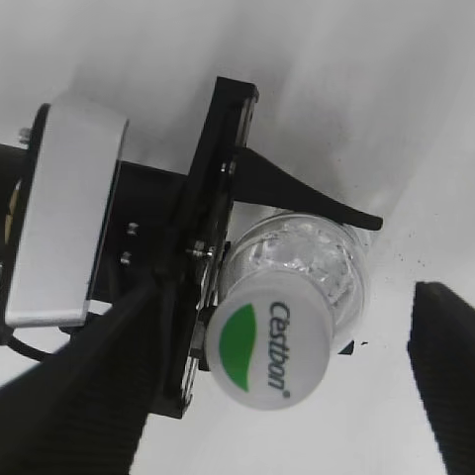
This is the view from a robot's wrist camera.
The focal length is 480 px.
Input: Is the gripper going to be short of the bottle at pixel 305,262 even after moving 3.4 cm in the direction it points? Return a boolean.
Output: true
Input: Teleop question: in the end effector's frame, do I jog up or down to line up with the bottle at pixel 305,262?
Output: down
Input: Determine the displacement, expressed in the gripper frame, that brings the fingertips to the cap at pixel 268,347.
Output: left 0.5 cm; down 0.0 cm; back 0.9 cm
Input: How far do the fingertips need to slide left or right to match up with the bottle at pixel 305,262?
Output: right 0.8 cm
